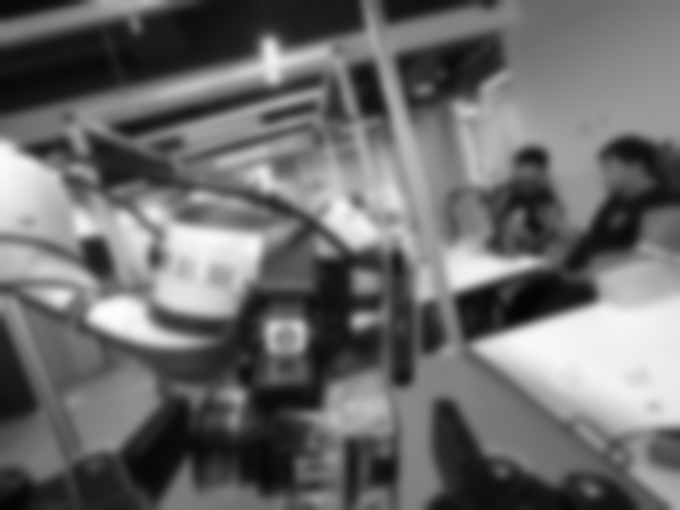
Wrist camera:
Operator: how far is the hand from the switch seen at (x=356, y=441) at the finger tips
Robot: 21 mm.
